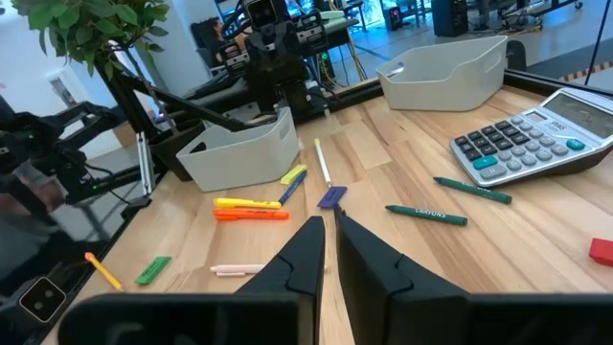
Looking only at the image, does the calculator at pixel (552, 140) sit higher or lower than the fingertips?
higher
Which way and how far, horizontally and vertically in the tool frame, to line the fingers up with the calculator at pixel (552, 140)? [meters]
right by 0.251m, down by 0.023m
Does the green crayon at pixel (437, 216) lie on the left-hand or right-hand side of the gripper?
right
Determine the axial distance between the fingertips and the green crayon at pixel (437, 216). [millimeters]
185mm
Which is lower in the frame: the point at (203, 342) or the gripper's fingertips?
the point at (203, 342)
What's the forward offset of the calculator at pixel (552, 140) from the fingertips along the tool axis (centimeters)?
22.3cm
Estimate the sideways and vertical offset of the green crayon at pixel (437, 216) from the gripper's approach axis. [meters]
right by 0.124m, down by 0.094m
